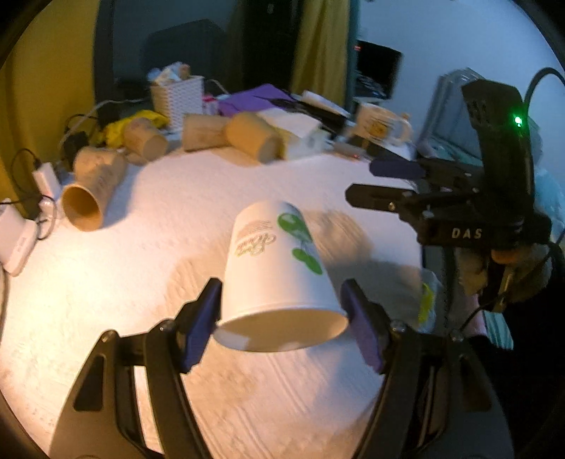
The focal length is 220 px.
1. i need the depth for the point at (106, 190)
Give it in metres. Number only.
0.214
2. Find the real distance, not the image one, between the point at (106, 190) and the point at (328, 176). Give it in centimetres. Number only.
32.5
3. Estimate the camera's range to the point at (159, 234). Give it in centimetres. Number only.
21.8
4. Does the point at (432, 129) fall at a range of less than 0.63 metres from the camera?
No.
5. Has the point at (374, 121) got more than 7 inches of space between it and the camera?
Yes.
